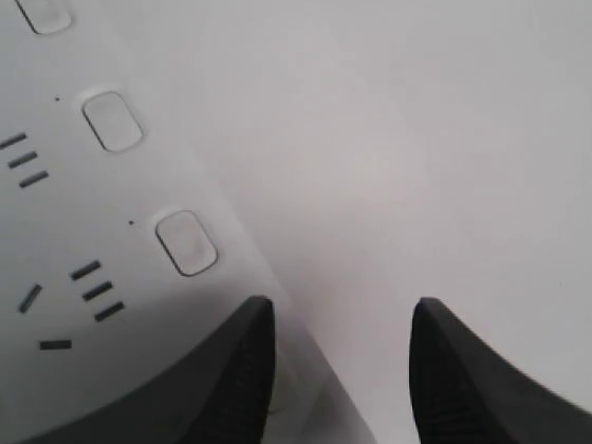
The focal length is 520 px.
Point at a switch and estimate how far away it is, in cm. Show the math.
Location: (184, 238)
Edges: (170, 216), (203, 270)
Apparent size = √((203 - 170)² + (270 - 216)²) = 63 px
Physical size ≈ 1.8 cm
Depth = focal length · physical size / apparent size = 520 · 1.8 / 63 = 14.9 cm
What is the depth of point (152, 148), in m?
0.149
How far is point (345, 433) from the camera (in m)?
0.143
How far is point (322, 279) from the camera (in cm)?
18.0
